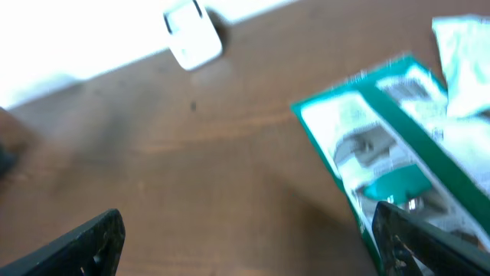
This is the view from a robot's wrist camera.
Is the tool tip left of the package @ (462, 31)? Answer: yes
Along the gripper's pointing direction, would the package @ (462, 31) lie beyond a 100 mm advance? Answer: yes
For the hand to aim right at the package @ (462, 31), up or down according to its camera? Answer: up
